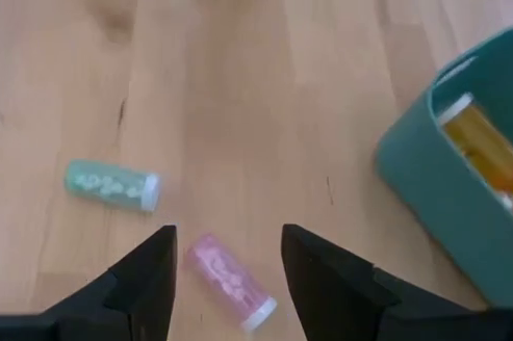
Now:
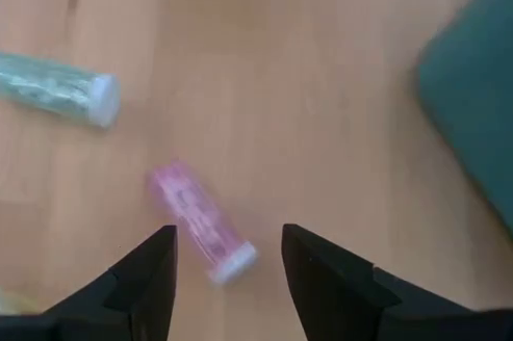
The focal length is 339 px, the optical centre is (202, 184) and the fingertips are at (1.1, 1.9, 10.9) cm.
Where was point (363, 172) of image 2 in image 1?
[348, 235]
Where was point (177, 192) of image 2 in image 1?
[211, 260]
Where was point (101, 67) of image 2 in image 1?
[145, 166]
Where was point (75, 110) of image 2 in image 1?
[126, 200]
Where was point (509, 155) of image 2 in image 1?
[453, 219]
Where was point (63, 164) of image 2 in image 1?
[118, 242]
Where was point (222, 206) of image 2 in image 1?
[246, 267]
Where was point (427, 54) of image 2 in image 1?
[383, 144]
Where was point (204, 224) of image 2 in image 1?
[234, 283]
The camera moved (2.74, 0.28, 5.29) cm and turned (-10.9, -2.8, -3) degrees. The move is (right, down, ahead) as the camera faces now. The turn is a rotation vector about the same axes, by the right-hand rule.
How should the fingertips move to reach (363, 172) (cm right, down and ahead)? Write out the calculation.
Same point in image 1: (348, 235)
Lens distortion: small
With the camera's turn undone = (348, 235) rotated by (10.9, 2.8, 3) degrees = (365, 179)
Shift in y = 179 - 172 = 7 px, too small to triangulate
Estimated depth ≈ 18.7 cm
Right of the camera = (x - centre x) * depth / focal length = (363 - 202) * 18.7 / 339 = 8.9 cm
Down from the camera = (y - centre y) * depth / focal length = (172 - 184) * 18.7 / 339 = -0.7 cm
From the fingertips = (right, down, depth) - fingertips = (8.9, -0.7, 18.7) - (1.1, 1.9, 10.9) = (7.8, -2.6, 7.8) cm
If I closed now, would that point be between the fingertips? no
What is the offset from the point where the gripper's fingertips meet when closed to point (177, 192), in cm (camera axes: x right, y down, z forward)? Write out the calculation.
Same point in image 1: (211, 260)
Lens distortion: small
With the camera's turn undone = (211, 260) rotated by (10.9, 2.8, 3) degrees = (225, 195)
Shift in x = 225 - 177 = 48 px
Pixels from centre = 225 - 202 = 23 px
Depth = (focal length * move right - pixels from centre * move ahead) / shift = (339 * 2.74 - 23 * 5.29) / 48 = (928.86 - 121.67) / 48 = 807.19 / 48 = 16.8 cm
Right of the camera = (x - centre x) * depth / focal length = (177 - 202) * 16.8 / 339 = -1.2 cm
Down from the camera = (y - centre y) * depth / focal length = (192 - 184) * 16.8 / 339 = 0.4 cm
From the fingertips = (right, down, depth) - fingertips = (-1.2, 0.4, 16.8) - (1.1, 1.9, 10.9) = (-2.3, -1.5, 5.9) cm
If I closed now, would that point be between the fingertips? no
